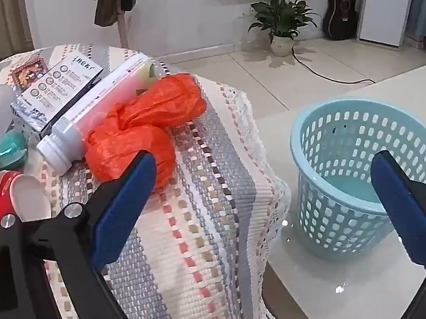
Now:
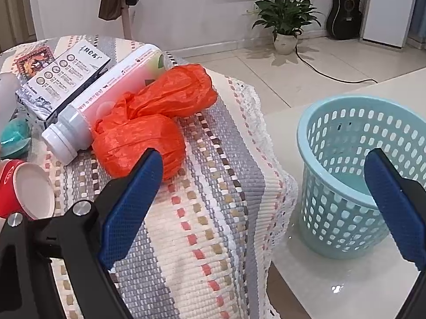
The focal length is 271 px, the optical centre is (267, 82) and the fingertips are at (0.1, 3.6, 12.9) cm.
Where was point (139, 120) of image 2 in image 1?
[130, 131]
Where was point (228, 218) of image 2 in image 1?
[218, 226]
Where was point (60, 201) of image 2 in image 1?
[56, 211]
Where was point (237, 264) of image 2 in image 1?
[228, 271]
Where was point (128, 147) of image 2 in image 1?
[120, 157]
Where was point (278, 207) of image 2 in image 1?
[271, 213]
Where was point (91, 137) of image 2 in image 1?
[85, 148]
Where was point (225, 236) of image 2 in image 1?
[215, 244]
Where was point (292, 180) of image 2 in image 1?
[285, 186]
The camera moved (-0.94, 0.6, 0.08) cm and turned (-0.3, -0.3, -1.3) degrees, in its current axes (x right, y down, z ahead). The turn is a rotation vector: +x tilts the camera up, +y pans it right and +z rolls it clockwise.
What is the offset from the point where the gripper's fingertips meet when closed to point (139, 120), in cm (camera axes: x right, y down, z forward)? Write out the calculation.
In image 1: (130, 131)
Lens distortion: too large to triangulate
Depth by eye ≈ 19.1 cm
Right of the camera ≈ -9.9 cm
Down from the camera ≈ 3.0 cm
From the fingertips = (right, down, depth) − fingertips = (-9.9, 3.0, 19.1) − (0.1, 3.6, 12.9) = (-10.0, -0.6, 6.2) cm
Would the fingertips close on that exact spot? no
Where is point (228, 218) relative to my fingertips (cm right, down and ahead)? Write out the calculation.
In image 1: (218, 226)
Lens distortion: too large to triangulate
Depth by eye ≈ 19.0 cm
Right of the camera ≈ -3.0 cm
Down from the camera ≈ 10.6 cm
From the fingertips = (right, down, depth) − fingertips = (-3.0, 10.6, 19.0) − (0.1, 3.6, 12.9) = (-3.1, 7.0, 6.1) cm
Would the fingertips close on that exact spot? no
